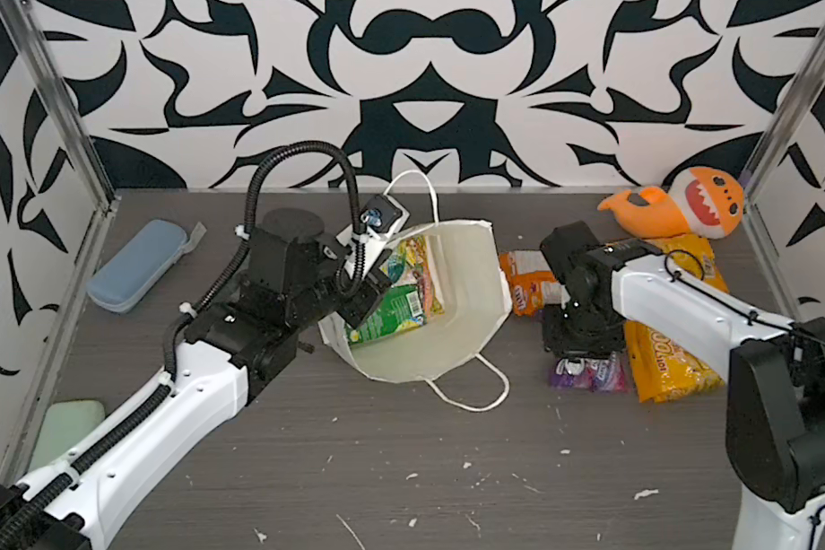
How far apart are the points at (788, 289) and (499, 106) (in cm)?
58.4
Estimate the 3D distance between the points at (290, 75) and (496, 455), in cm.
66.9
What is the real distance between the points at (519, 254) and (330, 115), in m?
0.396
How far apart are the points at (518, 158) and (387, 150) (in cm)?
23.9
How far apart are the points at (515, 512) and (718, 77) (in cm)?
76.0
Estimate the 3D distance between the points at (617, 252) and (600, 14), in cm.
47.7
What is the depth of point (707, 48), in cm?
106.6
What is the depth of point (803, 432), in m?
0.516
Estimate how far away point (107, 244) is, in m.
1.198
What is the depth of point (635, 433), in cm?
94.8
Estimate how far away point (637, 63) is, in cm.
109.0
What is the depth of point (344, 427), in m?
0.952
